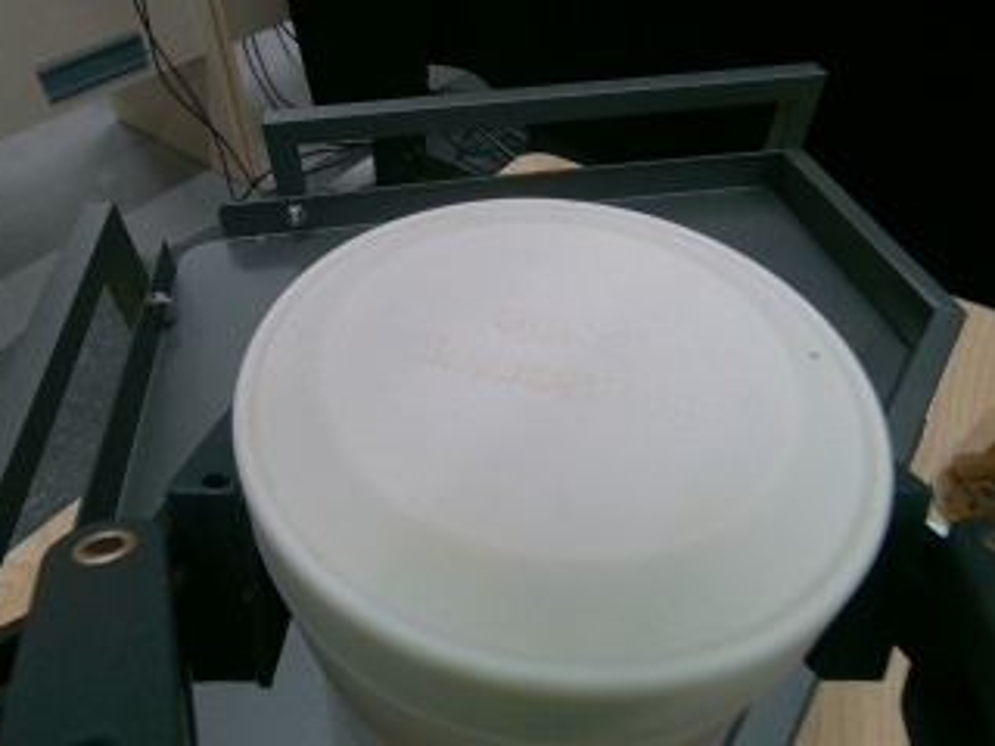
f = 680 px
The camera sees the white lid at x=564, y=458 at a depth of 7.1 cm.
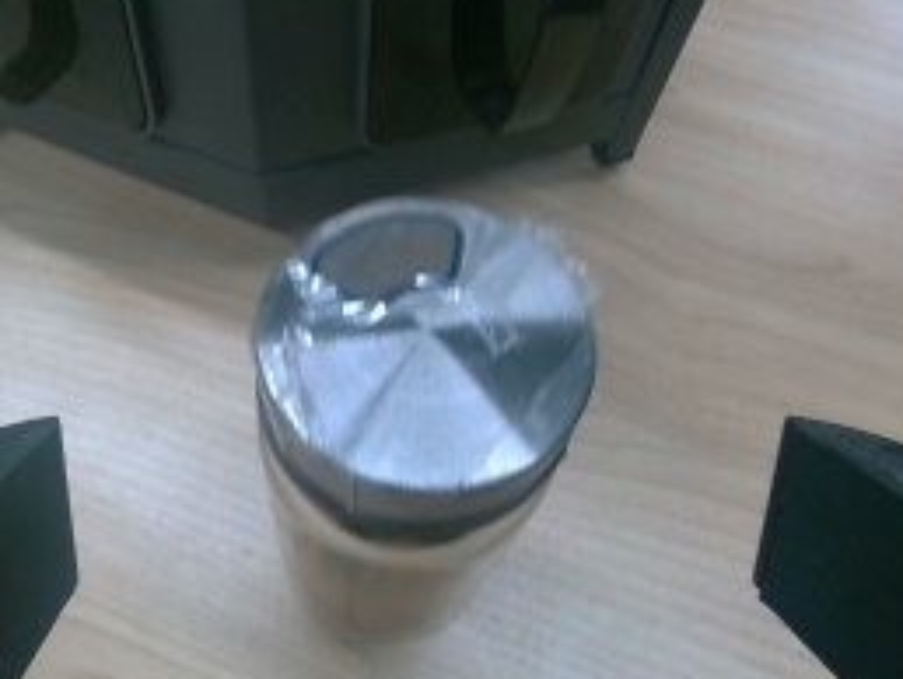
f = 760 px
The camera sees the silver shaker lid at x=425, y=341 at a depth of 11.8 cm.
